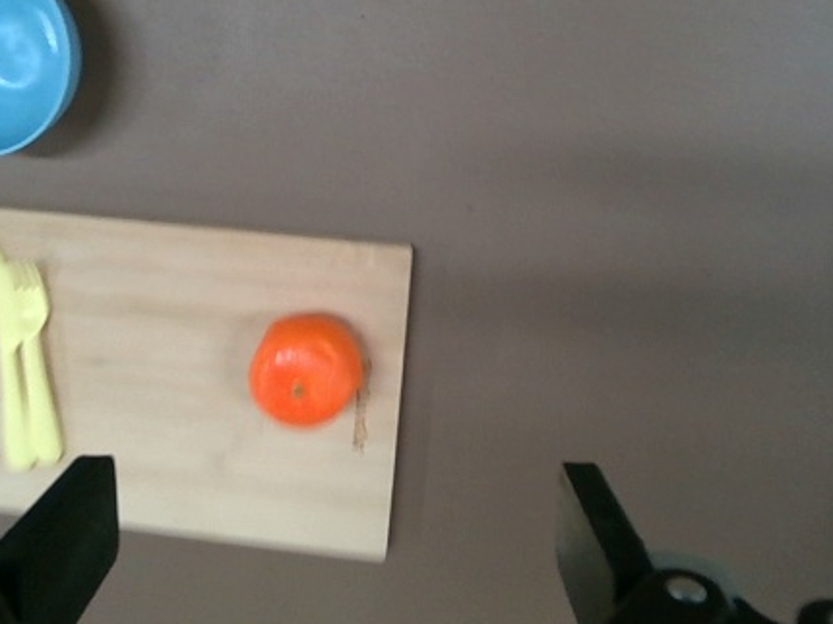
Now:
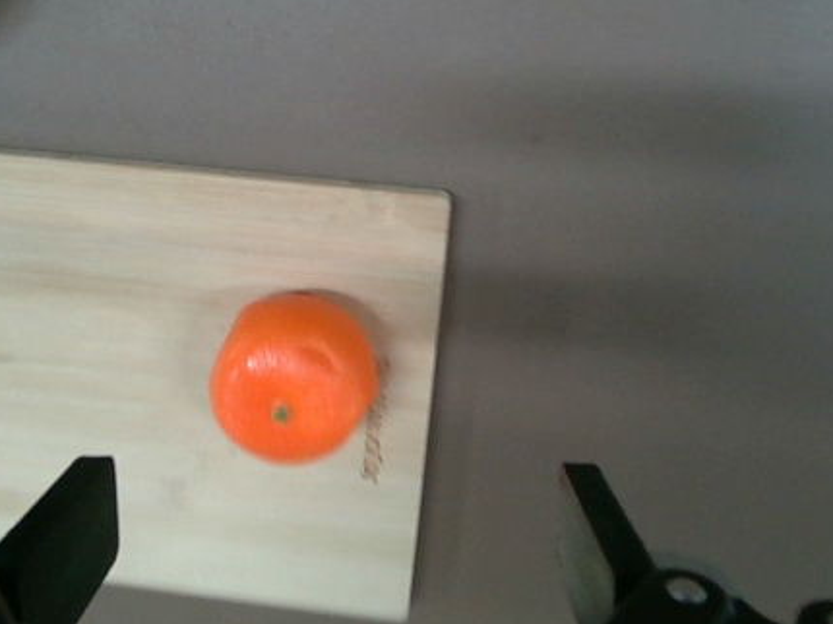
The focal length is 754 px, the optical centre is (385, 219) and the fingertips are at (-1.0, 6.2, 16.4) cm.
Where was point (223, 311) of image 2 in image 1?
[257, 327]
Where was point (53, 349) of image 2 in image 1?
[135, 355]
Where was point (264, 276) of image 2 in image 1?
[285, 302]
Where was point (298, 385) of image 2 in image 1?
[310, 370]
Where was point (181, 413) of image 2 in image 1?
[223, 401]
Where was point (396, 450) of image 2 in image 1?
[376, 427]
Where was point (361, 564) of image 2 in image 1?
[351, 515]
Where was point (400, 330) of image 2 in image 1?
[378, 341]
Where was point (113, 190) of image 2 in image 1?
[183, 244]
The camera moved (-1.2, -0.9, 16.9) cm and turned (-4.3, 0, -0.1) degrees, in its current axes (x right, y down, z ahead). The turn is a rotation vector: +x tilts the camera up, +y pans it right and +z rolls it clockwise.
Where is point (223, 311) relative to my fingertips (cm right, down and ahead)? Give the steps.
In image 1: (257, 327)
Lens distortion: small
Corrected for the turn = (257, 327) rotated by (4.3, 0, 0.1) degrees = (258, 270)
Parallax in y = 270 - 311 = -41 px
Pixels from centre = 270 - 219 = 51 px
Depth = (focal length · move down - pixels from centre · move ahead) / parallax = (754 · (-0.9) - 51 · 16.9) / (-41) = (-678.6 - 861.9) / (-41) = -1540.5 / (-41) = 37.6 cm
Right of the camera = (x - centre x) · depth / focal length = (223 - 385) · 37.6 / 754 = -8.1 cm
Down from the camera = (y - centre y) · depth / focal length = (311 - 219) · 37.6 / 754 = 4.6 cm
From the fingertips = (right, down, depth) - fingertips = (-8.1, 4.6, 37.6) - (-1.0, 6.2, 16.4) = (-7.1, -1.6, 21.2) cm
Would closing now pinch that exact spot? no
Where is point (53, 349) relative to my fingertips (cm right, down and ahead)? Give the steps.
In image 1: (135, 355)
Lens distortion: small
Corrected for the turn = (135, 355) rotated by (4.3, 0, 0.1) degrees = (137, 297)
Parallax in x = 137 - 53 = 84 px
Pixels from centre = 137 - 385 = -248 px
Depth = (focal length · move right - pixels from centre · move ahead) / parallax = (754 · (-1.2) - (-248) · 16.9) / 84 = (-904.8 - (-4191.2)) / 84 = 3286.4 / 84 = 39.1 cm
Right of the camera = (x - centre x) · depth / focal length = (53 - 385) · 39.1 / 754 = -17.2 cm
Down from the camera = (y - centre y) · depth / focal length = (349 - 219) · 39.1 / 754 = 6.7 cm
From the fingertips = (right, down, depth) - fingertips = (-17.2, 6.7, 39.1) - (-1.0, 6.2, 16.4) = (-16.2, 0.5, 22.7) cm
Would closing now pinch that exact spot? no
